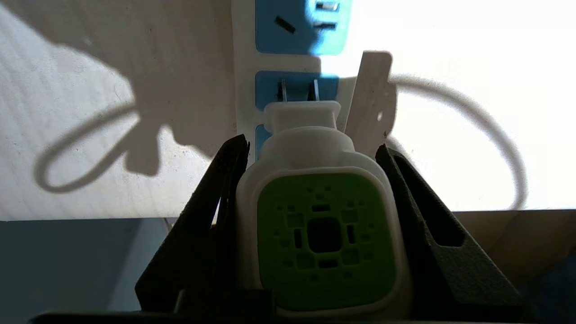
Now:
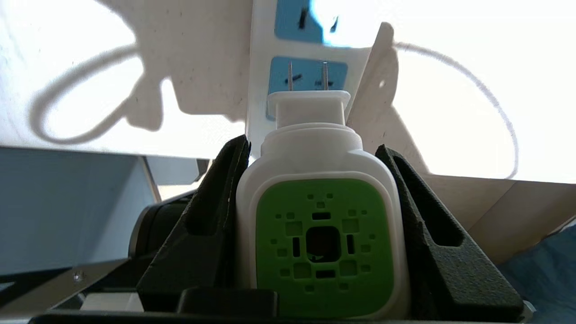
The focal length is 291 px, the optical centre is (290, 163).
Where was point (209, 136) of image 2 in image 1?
hidden
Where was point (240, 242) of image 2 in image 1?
on the gripper
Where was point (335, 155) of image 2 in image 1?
moved
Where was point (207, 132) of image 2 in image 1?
hidden
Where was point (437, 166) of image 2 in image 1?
hidden
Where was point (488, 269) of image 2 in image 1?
on the gripper
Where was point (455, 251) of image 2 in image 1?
on the gripper
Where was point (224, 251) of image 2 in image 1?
on the gripper
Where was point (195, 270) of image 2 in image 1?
on the gripper
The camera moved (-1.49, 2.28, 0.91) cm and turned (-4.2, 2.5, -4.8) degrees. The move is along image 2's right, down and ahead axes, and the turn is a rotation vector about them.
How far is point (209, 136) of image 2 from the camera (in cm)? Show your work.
In image 1: hidden, so can't triangulate
Depth ≈ 18.3 cm
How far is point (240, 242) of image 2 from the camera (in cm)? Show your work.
In image 1: it moves with the camera, so can't triangulate
Depth ≈ 8.0 cm
